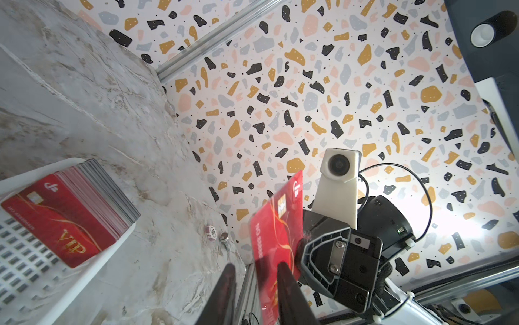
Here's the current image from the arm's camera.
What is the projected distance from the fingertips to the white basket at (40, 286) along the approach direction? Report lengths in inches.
2

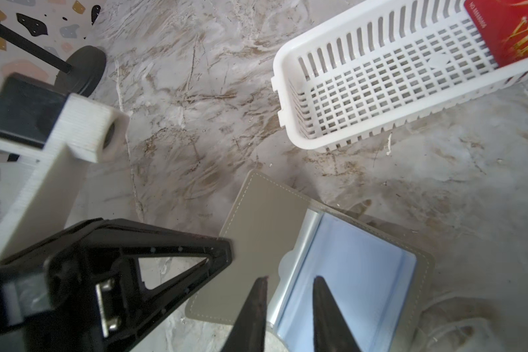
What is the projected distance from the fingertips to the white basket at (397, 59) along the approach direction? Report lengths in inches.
6

